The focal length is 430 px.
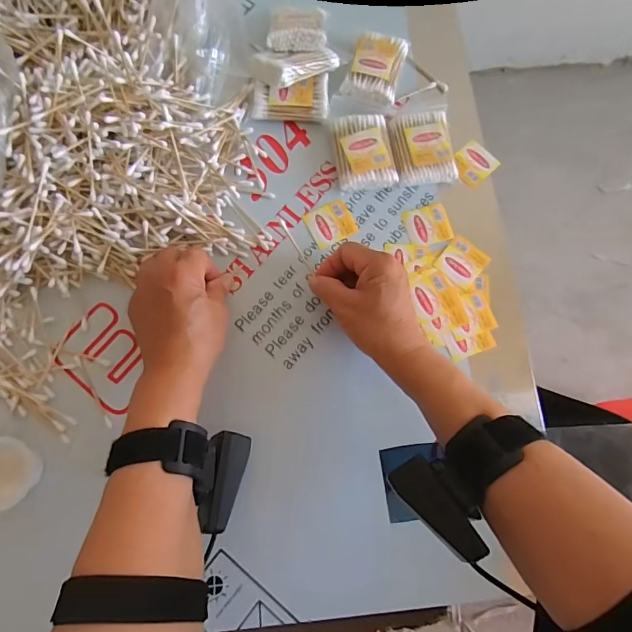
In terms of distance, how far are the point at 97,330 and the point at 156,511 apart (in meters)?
0.197

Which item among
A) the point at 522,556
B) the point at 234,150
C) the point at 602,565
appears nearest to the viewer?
the point at 602,565

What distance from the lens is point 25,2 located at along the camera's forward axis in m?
0.416

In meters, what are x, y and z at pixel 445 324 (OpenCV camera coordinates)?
(0.119, 0.008, 0.393)

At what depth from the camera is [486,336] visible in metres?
0.391

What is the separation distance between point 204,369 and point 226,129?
0.244 metres

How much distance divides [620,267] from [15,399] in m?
1.048

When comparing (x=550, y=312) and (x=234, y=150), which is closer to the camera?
(x=234, y=150)

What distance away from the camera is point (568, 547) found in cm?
22.5

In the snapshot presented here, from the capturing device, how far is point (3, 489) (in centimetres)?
33.8

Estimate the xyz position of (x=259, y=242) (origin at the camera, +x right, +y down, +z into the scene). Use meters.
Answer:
(-0.053, -0.069, 0.403)

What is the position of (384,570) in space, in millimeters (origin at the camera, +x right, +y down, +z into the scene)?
(56, 207, 347)

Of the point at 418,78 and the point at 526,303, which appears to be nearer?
the point at 418,78

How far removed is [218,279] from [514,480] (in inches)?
10.88

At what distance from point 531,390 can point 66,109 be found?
0.468 meters

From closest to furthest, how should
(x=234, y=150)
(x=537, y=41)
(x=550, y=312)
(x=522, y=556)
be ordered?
(x=522, y=556), (x=234, y=150), (x=550, y=312), (x=537, y=41)

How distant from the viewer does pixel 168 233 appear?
1.290ft

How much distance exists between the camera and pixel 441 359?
0.298m

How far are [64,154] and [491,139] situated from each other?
940 mm

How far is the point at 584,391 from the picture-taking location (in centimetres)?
83.3

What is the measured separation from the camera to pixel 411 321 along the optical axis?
0.321 meters

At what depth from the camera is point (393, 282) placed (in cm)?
32.4

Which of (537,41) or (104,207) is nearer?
(104,207)
